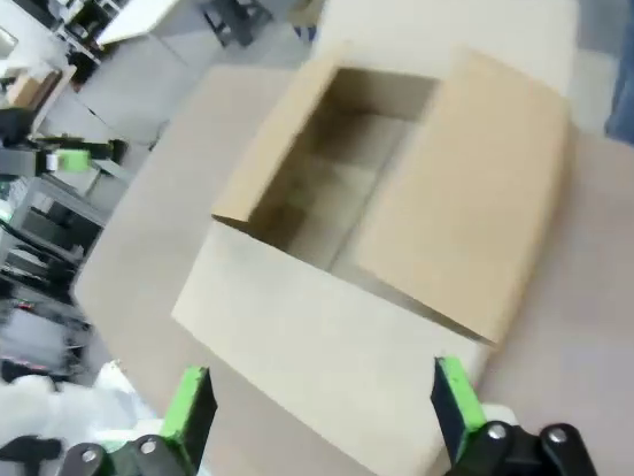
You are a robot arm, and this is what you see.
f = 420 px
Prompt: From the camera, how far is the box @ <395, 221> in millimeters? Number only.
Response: 376

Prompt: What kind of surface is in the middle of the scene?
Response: It is a plain, light brown tabletop with a rounded edge.

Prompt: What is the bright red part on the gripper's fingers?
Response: It's bright green, not red.

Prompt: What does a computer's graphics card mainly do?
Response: It processes and produces the images shown on the screen.

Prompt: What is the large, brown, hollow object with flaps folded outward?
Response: It is an open cardboard box.

